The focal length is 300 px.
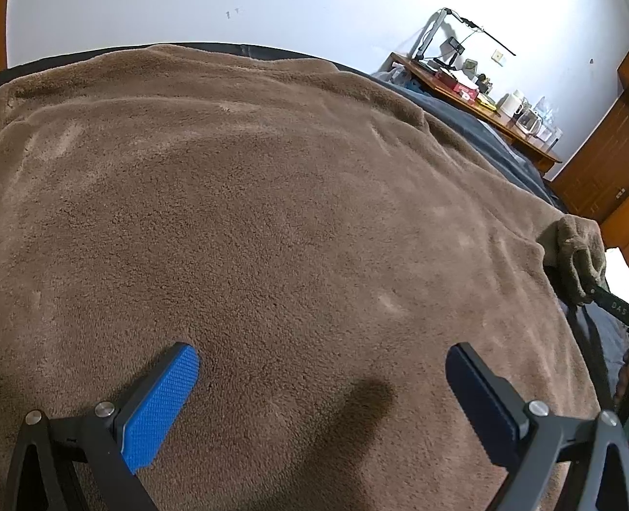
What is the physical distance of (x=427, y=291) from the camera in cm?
16.0

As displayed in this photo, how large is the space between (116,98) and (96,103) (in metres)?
0.019

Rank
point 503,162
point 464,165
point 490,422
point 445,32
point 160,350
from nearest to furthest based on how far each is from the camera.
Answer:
point 490,422, point 160,350, point 464,165, point 503,162, point 445,32

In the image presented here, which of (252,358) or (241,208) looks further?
(241,208)

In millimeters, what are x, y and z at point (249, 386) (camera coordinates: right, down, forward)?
(-25, 50, 104)

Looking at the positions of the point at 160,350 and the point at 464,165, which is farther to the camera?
the point at 464,165

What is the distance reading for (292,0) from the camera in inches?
41.42

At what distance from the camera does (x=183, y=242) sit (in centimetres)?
12.9

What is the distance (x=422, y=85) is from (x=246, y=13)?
102.7 centimetres

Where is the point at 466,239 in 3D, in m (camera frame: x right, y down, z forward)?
(0.115, -0.012, 0.203)

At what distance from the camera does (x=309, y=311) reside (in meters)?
0.130

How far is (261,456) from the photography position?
0.292 ft

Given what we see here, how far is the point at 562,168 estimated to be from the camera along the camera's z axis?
111.00 inches

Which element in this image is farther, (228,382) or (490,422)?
(228,382)

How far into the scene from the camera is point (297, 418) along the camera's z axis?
0.102m

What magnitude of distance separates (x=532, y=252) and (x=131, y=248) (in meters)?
0.321

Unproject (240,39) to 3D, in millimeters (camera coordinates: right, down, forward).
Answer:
(-382, -1081, 1163)

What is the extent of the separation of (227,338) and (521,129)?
260.7 centimetres

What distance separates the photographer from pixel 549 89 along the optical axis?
1.827m

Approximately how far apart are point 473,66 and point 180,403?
2.334 metres

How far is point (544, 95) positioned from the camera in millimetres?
1890

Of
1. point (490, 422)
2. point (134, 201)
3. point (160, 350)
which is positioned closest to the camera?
point (490, 422)

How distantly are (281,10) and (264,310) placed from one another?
5.168 feet
